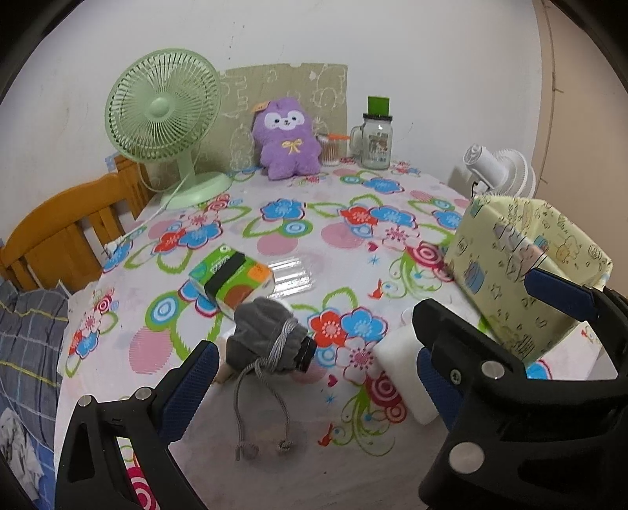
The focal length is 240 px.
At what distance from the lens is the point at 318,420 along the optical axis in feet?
0.48

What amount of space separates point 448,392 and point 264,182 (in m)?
0.51

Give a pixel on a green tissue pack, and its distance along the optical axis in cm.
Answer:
(232, 279), 20.4 cm

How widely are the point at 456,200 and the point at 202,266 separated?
466 millimetres

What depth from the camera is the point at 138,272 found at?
271 millimetres

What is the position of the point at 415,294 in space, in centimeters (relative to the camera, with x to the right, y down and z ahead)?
(10.1, 2.0, 23.3)

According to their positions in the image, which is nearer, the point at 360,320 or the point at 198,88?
the point at 360,320

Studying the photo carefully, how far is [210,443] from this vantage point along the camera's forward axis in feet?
0.42

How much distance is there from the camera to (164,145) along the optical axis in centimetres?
30.6

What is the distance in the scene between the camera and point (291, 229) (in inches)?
13.04

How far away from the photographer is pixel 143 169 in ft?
1.52

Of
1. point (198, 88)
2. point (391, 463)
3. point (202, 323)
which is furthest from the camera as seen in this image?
point (198, 88)

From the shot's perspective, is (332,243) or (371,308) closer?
(371,308)

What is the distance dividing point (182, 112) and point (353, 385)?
438 mm

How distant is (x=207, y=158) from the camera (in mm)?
528

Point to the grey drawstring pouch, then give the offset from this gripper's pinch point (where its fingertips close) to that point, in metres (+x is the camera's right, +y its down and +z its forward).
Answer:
[271,341], offset (-0.031, 0.011, 0.027)

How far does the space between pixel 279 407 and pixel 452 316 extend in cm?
13.7

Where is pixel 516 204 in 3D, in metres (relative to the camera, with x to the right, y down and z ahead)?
(0.240, -0.083, 0.208)

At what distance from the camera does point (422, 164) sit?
70.9 centimetres
